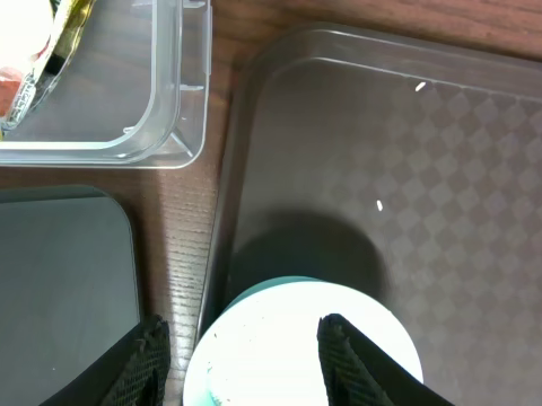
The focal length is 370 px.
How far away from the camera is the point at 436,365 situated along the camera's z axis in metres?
0.24

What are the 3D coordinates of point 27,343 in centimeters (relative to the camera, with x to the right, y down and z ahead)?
(-14.8, 8.6, 21.0)

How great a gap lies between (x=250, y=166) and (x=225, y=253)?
0.05 m

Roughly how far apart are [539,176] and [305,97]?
0.496 feet

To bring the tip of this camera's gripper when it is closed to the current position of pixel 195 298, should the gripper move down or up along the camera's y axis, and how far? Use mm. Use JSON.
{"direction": "down", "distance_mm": 25}

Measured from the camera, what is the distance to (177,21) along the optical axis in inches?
7.90

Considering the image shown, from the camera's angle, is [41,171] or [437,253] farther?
[437,253]

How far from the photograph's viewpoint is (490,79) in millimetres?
223

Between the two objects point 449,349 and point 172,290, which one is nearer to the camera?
point 172,290

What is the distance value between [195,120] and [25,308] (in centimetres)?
15.3

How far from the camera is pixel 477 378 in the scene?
9.62 inches

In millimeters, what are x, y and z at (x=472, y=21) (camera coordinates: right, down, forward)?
(119, -107, 226)

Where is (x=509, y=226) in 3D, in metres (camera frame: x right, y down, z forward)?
(0.146, 0.014, 0.236)

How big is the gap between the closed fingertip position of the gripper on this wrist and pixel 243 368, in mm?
127

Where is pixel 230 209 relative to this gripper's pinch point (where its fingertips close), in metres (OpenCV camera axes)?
(-0.015, -0.030, 0.120)

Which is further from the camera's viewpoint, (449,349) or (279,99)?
(449,349)

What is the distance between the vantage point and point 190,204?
0.22 metres

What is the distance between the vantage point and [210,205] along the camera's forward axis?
217 millimetres

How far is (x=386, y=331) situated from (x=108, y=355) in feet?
0.50

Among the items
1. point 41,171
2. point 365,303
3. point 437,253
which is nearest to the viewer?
point 365,303

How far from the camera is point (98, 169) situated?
207mm

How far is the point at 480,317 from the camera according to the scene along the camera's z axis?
0.788ft

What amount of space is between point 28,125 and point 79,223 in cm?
6.3

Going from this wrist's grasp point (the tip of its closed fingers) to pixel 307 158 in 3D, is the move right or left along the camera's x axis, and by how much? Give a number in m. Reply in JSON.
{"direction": "right", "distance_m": 0.030}

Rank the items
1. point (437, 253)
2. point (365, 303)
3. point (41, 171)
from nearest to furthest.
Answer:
1. point (365, 303)
2. point (41, 171)
3. point (437, 253)

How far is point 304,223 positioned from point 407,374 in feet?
0.52

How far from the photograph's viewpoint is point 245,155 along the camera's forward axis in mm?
214
